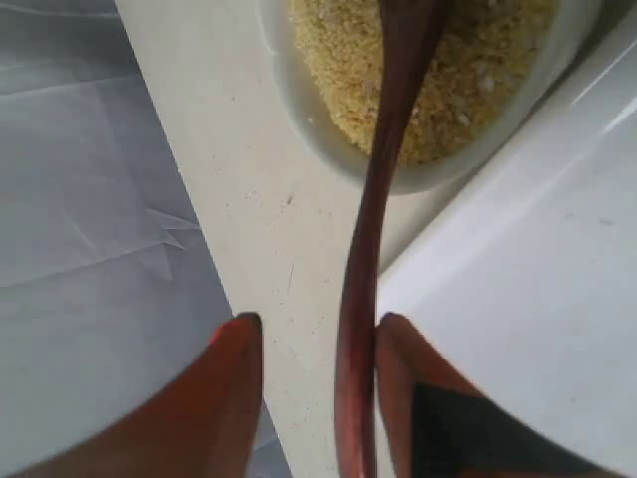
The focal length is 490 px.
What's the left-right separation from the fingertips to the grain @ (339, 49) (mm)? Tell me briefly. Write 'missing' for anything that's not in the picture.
Estimate: 6 mm right.
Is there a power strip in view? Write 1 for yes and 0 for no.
0
